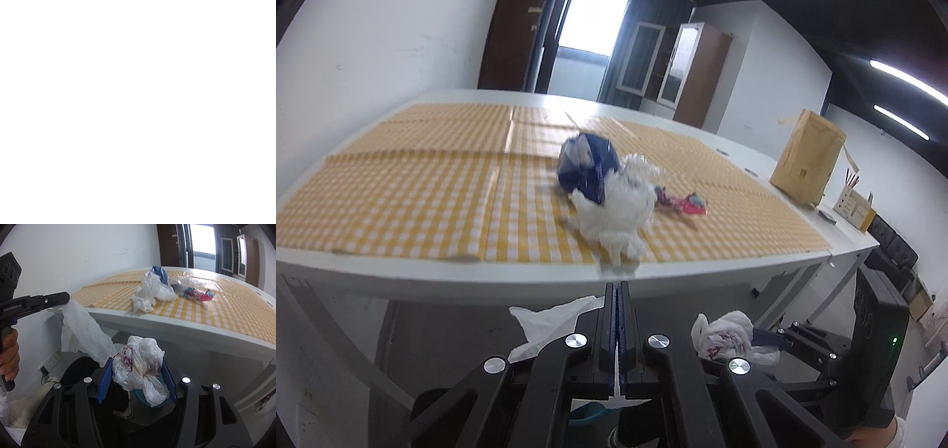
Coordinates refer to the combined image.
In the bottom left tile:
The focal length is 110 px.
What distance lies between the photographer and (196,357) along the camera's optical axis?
0.943 meters

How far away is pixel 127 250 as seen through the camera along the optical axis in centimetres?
102.4

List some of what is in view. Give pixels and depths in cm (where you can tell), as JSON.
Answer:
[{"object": "floppy white wipe", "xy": [81, 331]}, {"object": "crinkly featherweight plastic bag", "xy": [141, 362], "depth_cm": 10.1}, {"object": "bench", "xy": [155, 326], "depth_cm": 20.3}]

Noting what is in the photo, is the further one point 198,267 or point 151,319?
point 198,267

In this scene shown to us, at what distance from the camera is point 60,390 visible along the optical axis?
56 mm

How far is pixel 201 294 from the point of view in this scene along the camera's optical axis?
0.750ft

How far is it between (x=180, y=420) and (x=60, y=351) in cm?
86.5

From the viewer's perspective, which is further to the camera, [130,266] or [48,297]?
[130,266]

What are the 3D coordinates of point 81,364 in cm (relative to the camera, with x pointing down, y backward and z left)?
(11.8, -38.6, 23.1)

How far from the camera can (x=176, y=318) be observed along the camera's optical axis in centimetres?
19.7

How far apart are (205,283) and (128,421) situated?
0.705 metres

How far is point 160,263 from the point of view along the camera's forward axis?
205.5 centimetres

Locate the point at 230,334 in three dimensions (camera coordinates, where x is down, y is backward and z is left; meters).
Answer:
(-0.002, -0.143, -0.166)

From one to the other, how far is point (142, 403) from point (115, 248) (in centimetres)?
135.9

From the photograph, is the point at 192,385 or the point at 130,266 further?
the point at 130,266

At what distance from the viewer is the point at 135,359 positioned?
0.330 ft

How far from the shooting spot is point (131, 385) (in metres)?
0.099

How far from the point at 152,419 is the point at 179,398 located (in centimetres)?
76.4
